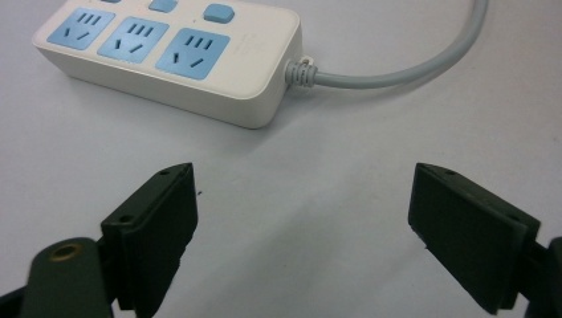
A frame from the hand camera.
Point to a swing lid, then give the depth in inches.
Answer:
I can't see the swing lid here.
